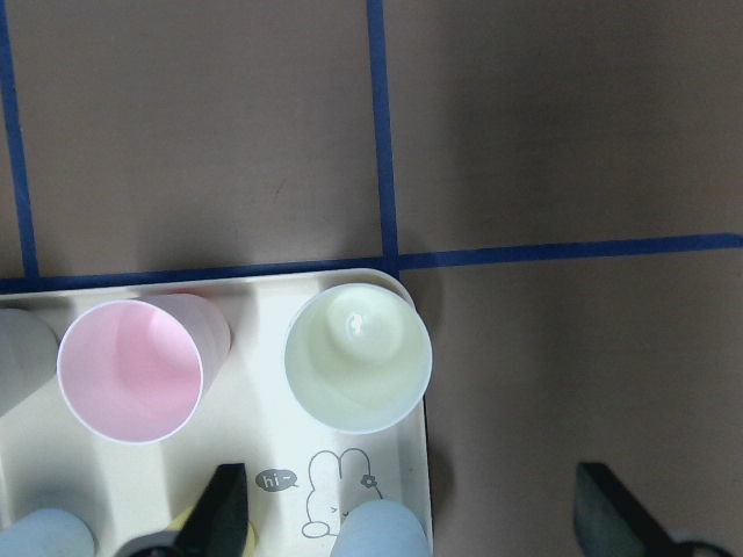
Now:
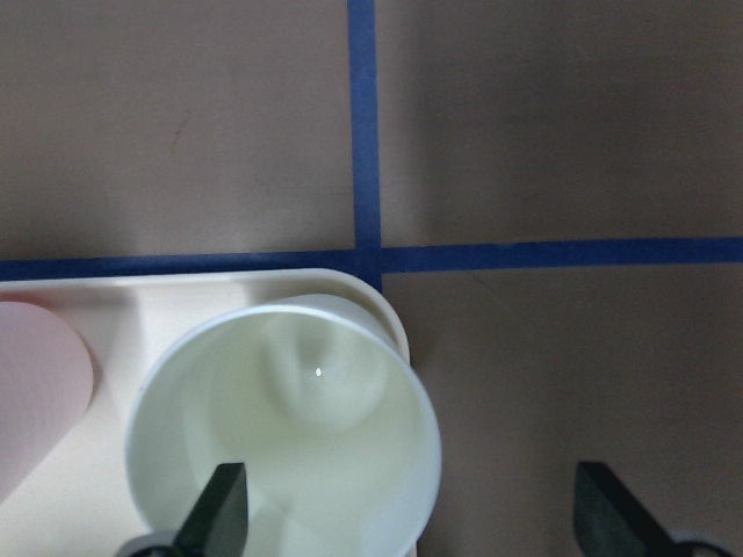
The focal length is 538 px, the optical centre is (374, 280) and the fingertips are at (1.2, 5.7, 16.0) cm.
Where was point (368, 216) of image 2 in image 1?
[390, 236]
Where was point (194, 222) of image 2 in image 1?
[288, 243]
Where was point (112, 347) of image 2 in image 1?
[239, 319]
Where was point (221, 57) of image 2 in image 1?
[301, 148]
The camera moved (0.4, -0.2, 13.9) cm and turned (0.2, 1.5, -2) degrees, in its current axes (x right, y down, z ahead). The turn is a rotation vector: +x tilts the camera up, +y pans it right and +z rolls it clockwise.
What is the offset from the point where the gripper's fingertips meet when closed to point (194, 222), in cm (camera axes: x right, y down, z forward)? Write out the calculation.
In image 1: (288, 243)
Lens distortion: small
Without the rotation = (288, 243) rotated by (-0.2, -1.5, 2) degrees = (275, 241)
Disparity in x = 275 - 194 = 81 px
Pixels from centre = 275 - 374 = -99 px
Depth = (focal length * move right - pixels from centre * move ahead) / disparity = (538 * 0.4 - (-99) * 13.9) / 81 = (215.2 - (-1376.1)) / 81 = 1591.3 / 81 = 19.6 cm
Right of the camera = (x - centre x) * depth / focal length = (194 - 374) * 19.6 / 538 = -6.6 cm
Down from the camera = (y - centre y) * depth / focal length = (222 - 280) * 19.6 / 538 = -2.1 cm
Offset = (right, down, depth) - fingertips = (-6.6, -2.1, 19.6) - (1.2, 5.7, 16.0) = (-7.8, -7.8, 3.6) cm
Is that point where the fingertips would close? no
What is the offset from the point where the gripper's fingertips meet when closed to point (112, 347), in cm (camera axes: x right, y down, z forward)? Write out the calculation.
In image 1: (239, 319)
Lens distortion: small
Without the rotation = (239, 319) rotated by (-0.2, -1.5, 2) degrees = (223, 316)
Disparity in x = 223 - 112 = 111 px
Pixels from centre = 223 - 374 = -151 px
Depth = (focal length * move right - pixels from centre * move ahead) / disparity = (538 * 0.4 - (-151) * 13.9) / 111 = (215.2 - (-2098.9)) / 111 = 2314.1 / 111 = 20.8 cm
Right of the camera = (x - centre x) * depth / focal length = (112 - 374) * 20.8 / 538 = -10.1 cm
Down from the camera = (y - centre y) * depth / focal length = (347 - 280) * 20.8 / 538 = 2.6 cm
Offset = (right, down, depth) - fingertips = (-10.1, 2.6, 20.8) - (1.2, 5.7, 16.0) = (-11.3, -3.1, 4.8) cm
Is that point where the fingertips would close? no
